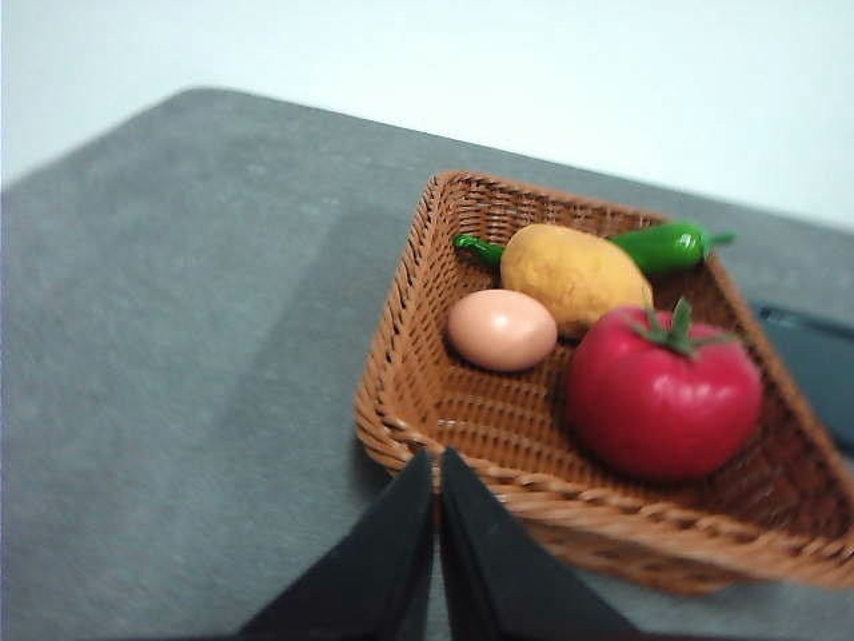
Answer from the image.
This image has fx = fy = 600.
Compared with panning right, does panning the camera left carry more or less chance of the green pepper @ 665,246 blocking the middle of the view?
Less.
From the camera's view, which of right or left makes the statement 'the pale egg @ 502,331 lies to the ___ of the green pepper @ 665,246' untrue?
Right.
